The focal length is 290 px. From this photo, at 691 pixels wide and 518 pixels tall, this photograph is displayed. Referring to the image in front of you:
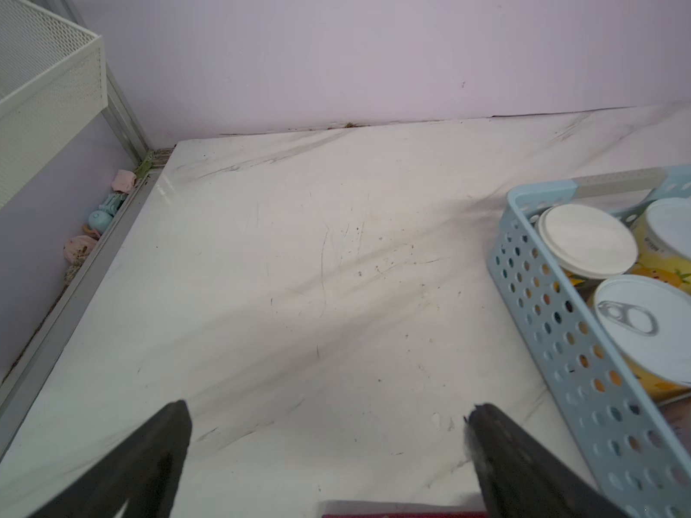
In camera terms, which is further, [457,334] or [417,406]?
[457,334]

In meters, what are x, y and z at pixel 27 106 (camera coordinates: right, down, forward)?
(-0.222, -0.100, 0.192)

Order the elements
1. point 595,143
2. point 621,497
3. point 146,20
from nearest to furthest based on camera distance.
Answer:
point 621,497 → point 146,20 → point 595,143

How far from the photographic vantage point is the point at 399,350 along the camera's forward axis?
0.855ft

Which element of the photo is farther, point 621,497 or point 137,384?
point 137,384

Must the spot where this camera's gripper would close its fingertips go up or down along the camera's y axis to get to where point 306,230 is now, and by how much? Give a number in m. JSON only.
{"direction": "up", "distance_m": 0.082}

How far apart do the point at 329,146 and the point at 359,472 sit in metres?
0.40

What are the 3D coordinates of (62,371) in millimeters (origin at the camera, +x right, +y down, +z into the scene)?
(-265, 98, 261)

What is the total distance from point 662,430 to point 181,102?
602mm

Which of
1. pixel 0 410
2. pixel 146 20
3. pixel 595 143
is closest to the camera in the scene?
pixel 0 410

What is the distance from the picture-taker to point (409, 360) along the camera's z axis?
25.5cm

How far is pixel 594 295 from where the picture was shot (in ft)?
0.70

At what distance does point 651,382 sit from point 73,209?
2.033 ft

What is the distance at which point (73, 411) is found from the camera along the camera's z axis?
9.45 inches

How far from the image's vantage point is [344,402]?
0.24 m

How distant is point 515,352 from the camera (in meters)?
0.26

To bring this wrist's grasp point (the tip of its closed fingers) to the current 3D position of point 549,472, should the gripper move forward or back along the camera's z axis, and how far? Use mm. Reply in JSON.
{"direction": "back", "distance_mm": 25}

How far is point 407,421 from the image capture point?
0.750 ft

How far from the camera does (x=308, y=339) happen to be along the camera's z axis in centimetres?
27.1

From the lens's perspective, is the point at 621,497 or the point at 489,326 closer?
the point at 621,497

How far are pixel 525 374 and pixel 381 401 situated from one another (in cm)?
12.0

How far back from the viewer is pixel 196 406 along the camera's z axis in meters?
0.24

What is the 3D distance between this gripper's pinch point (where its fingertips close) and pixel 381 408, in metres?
0.15

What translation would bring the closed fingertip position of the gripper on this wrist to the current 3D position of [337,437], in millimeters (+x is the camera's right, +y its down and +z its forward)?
(-2, 78, 128)

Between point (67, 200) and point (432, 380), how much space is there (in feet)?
1.65

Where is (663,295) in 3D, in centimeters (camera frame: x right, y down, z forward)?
(22.3, 2.4, 21.5)

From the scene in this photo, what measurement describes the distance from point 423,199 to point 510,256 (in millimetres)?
141
